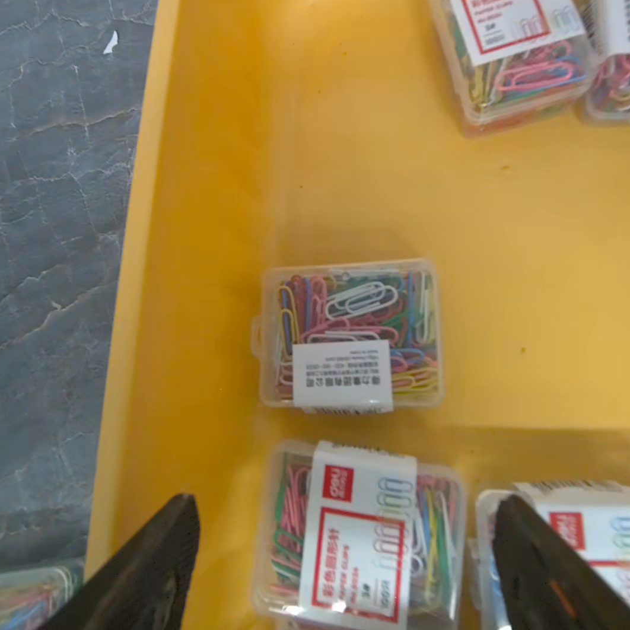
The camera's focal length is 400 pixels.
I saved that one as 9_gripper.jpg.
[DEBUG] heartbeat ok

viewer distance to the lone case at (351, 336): 14.8 cm
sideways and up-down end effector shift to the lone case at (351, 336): 0.2 cm to the right, 0.5 cm up
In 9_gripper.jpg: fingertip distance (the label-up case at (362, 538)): 4.7 cm
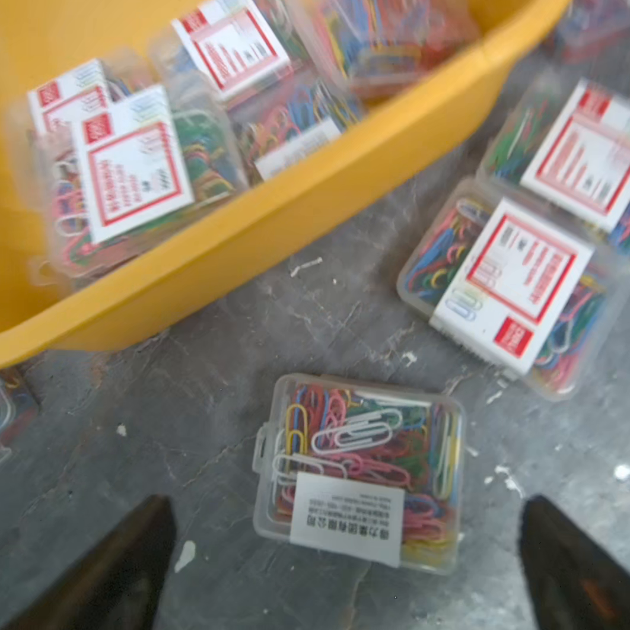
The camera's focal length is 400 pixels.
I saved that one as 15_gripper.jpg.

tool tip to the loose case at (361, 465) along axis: 3.1 cm
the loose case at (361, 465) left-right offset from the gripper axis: 0.4 cm to the right
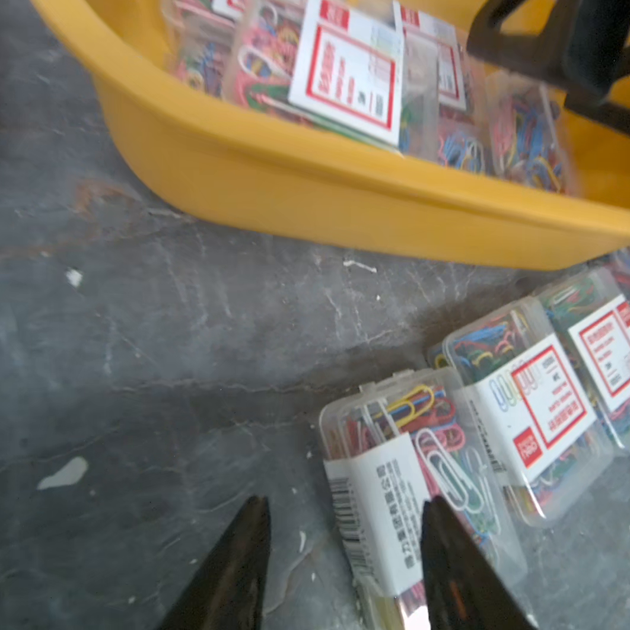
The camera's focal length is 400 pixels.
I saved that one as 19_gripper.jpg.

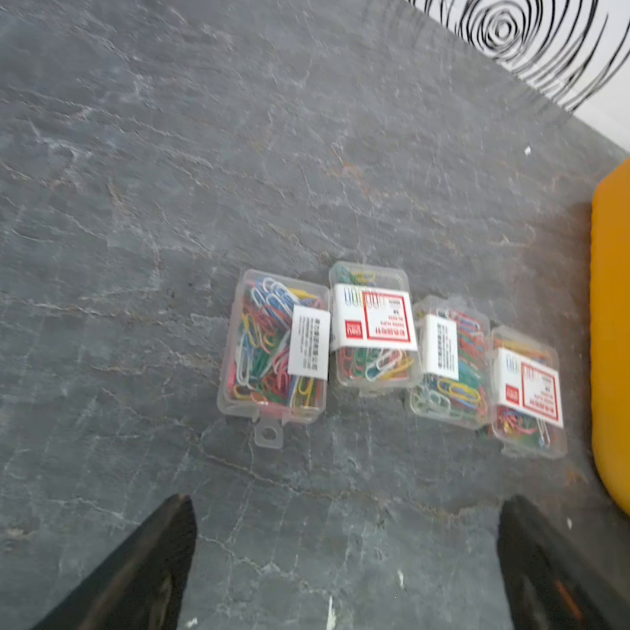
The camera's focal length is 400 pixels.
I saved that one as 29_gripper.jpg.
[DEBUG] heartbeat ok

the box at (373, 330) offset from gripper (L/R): 1.4 cm to the right
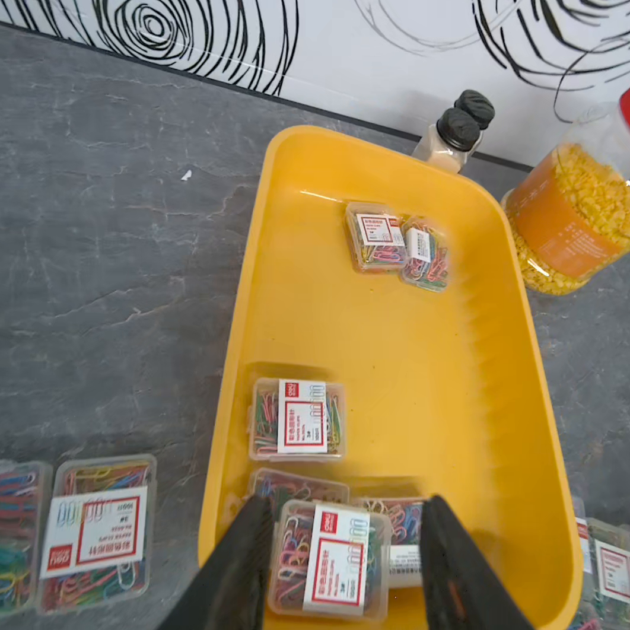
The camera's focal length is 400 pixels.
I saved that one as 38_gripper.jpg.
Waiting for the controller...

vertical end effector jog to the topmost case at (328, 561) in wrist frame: 14.9 cm down
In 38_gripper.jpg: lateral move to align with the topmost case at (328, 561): 1.1 cm to the left
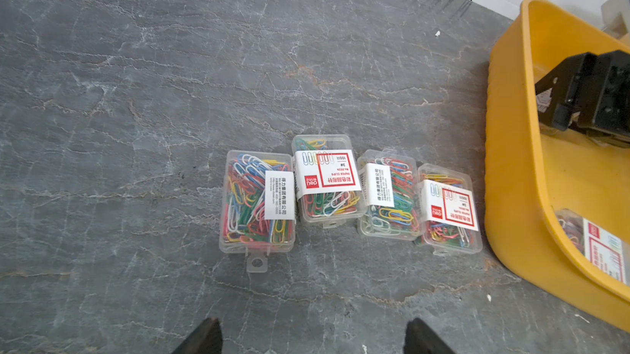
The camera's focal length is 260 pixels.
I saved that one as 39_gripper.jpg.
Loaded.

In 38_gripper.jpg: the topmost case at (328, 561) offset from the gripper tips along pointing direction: 7.4 cm
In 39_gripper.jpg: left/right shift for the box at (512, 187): 16.8 cm to the right
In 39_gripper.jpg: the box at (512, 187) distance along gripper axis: 12.9 cm
